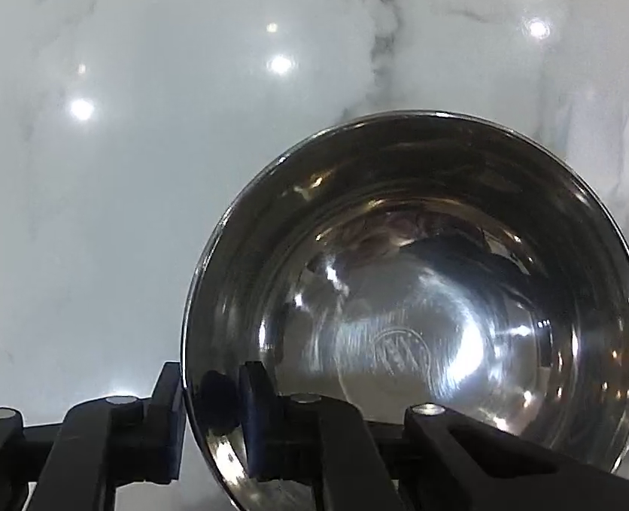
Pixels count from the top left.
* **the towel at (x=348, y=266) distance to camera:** No towel in view.
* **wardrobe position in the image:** Not visible.
* **3D distance between the spot at (x=395, y=70) and the spot at (x=9, y=276):** 19 cm.
* **shiny steel bowl (x, y):** (x=417, y=314)
